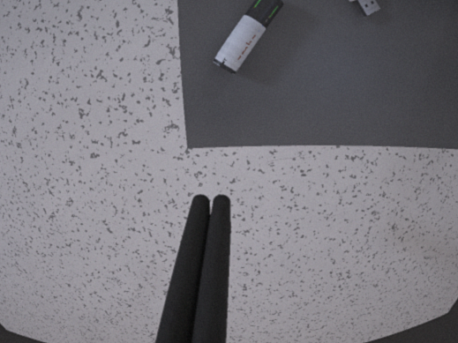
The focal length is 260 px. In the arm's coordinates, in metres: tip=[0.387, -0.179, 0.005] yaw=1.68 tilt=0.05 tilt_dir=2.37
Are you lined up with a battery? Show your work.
Battery: pixel (248, 31)
Going straight down, the gripper lands at: (218, 155)
Gap right in the picture: about 0.018 m
Gap up in the picture: about 0.074 m
Picture right, in the arm's axes = (cos(yaw), sin(yaw)) = (cos(1.68), sin(1.68)) = (-0.109, 0.994)
Picture up, in the arm's axes = (-sin(yaw), cos(yaw)) = (-0.994, -0.109)
Move = gap right * picture right + gap up * picture up = 0.018 * (-0.109, 0.994) + 0.074 * (-0.994, -0.109) = (-0.076, 0.010) m
New position = tip + move = (0.387, -0.179) + (-0.076, 0.010) = (0.311, -0.169) m
Length of the move = sqrt((-0.076)^2 + 0.010^2) = 0.077 m
Lined up (within 0.02 m)? 0.077 >= 0.02, so no
